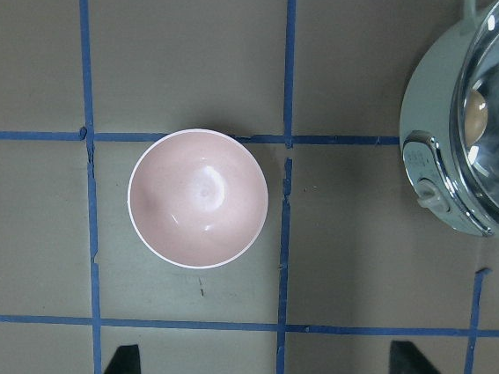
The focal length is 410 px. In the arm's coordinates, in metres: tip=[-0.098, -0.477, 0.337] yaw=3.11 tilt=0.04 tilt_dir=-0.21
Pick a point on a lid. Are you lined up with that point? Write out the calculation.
Lid: pixel (480, 97)
Spot straight below the gripper: (253, 235)
Gap right in the image ≈ 0.230 m
Gap up in the image ≈ 0.135 m
Image right, in the arm's axes = (cos(yaw), sin(yaw)) = (cos(3.11), sin(3.11)) = (-1.000, 0.032)
Image up, in the arm's axes = (-sin(yaw), cos(yaw)) = (-0.032, -1.000)
Move = gap right × image right + gap up × image up = 0.230 × (-1.000, 0.032) + 0.135 × (-0.032, -1.000) = (-0.234, -0.128) m
Target = tip + move = (-0.098, -0.477) + (-0.234, -0.128) = (-0.332, -0.605) m
Distance to move = √((-0.234)² + (-0.128)²) = 0.267 m
Lined up (within 0.02 m)? 0.267 ≥ 0.02, so no
